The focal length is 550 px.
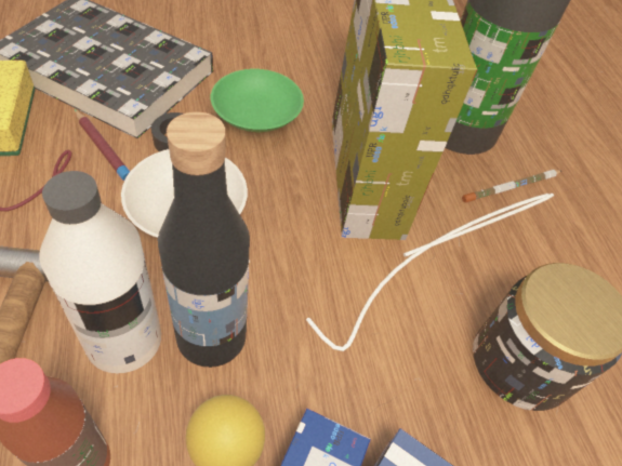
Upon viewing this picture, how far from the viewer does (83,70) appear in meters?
0.612

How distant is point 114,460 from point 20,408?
0.487ft

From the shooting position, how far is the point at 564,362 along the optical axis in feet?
1.285

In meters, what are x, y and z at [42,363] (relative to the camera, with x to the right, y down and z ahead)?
(-0.218, 0.106, 0.430)

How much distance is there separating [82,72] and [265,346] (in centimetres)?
38.4

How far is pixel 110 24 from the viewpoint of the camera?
26.40 inches

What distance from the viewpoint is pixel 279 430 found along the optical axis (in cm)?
42.1

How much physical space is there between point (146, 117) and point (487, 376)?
0.432 metres

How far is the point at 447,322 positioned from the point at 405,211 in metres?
0.108

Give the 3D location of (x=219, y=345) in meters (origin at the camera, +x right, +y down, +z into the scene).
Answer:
(-0.071, 0.087, 0.417)

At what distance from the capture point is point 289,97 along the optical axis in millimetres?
647

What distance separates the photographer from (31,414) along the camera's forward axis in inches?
10.86

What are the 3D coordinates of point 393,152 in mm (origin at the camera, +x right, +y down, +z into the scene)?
(67, -66, 453)

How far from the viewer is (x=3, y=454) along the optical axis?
15.18 inches

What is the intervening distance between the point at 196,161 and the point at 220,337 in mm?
174

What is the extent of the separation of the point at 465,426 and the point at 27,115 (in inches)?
21.41

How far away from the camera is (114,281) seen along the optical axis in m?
0.337

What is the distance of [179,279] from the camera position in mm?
345
